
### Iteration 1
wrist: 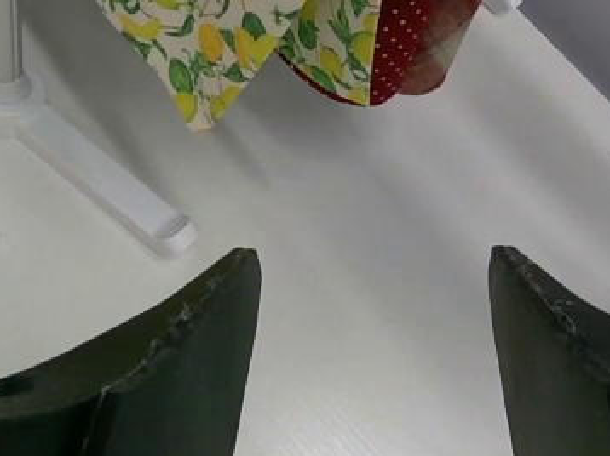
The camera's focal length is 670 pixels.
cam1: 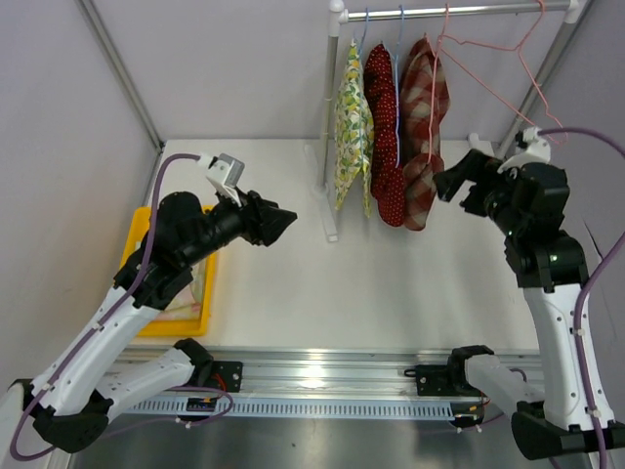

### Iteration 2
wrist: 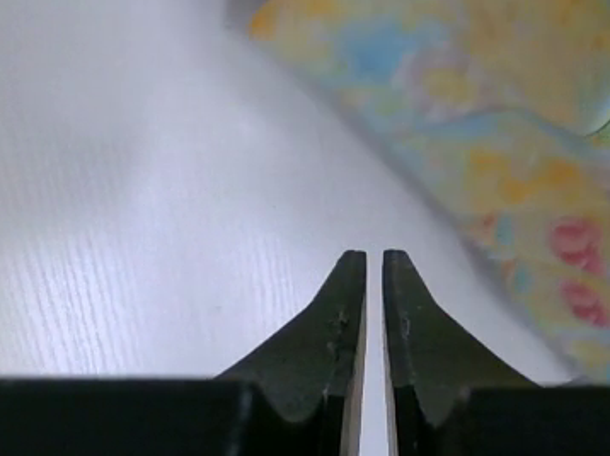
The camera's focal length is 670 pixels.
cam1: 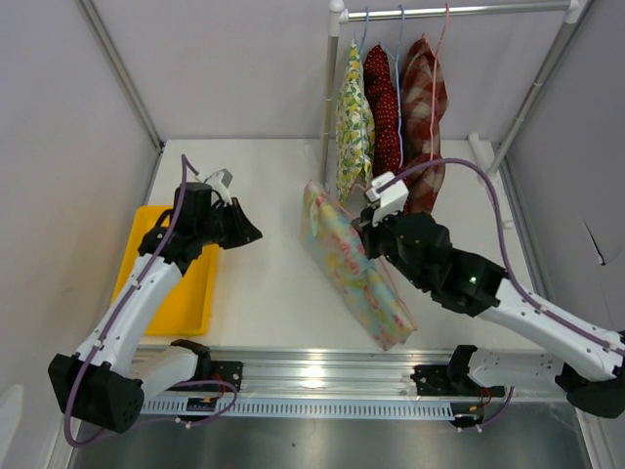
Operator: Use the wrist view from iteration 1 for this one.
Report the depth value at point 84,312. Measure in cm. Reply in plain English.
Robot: I'd estimate 48.5 centimetres.
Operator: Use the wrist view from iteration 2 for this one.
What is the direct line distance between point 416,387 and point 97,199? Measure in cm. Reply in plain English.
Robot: About 25.3 centimetres, straight-line.
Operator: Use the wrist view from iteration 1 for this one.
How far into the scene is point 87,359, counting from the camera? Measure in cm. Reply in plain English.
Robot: 9.0 centimetres or so.
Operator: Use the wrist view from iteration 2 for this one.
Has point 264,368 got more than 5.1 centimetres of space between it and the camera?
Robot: Yes.
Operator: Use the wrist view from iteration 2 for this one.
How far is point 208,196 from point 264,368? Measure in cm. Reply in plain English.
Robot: About 24.6 centimetres apart.
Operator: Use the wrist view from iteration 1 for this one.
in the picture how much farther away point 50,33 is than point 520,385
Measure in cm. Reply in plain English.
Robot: Point 50,33 is farther by 46.8 centimetres.
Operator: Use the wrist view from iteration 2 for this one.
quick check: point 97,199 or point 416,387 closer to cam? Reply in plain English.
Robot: Point 416,387 is the nearer one.
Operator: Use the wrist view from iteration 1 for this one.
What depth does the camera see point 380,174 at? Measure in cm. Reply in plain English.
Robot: Close to 61.6 centimetres.
